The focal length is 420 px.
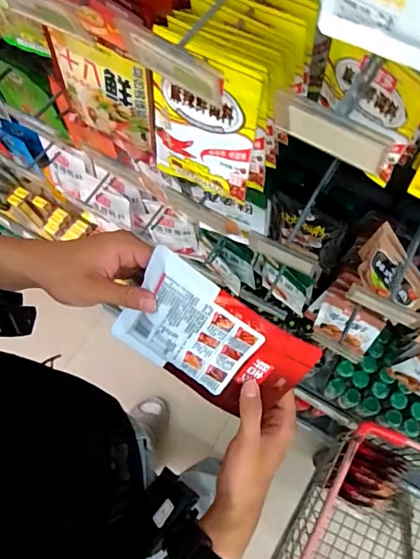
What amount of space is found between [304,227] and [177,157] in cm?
26.0

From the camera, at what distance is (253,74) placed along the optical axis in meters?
0.39

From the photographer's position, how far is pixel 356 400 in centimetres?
97.9

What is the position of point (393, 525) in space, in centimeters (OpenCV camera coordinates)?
(42.7, 56.2, 91.2)

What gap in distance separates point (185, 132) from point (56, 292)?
217 mm

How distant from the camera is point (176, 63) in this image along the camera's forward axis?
1.204 feet

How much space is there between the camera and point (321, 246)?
2.249 feet

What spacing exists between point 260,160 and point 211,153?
5.6 cm

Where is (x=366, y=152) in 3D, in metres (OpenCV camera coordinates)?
(0.126, -0.100, 0.320)

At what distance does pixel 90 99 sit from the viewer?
0.56m

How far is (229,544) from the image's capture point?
0.39 m

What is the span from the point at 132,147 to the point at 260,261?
0.47m

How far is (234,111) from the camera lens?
0.42 m

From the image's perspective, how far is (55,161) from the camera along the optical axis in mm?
1046

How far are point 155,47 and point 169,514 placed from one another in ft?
1.43

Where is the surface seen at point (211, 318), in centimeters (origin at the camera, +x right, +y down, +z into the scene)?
(0.6, 3.5, 38.0)

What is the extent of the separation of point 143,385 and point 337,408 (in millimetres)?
707

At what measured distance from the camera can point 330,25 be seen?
295 millimetres
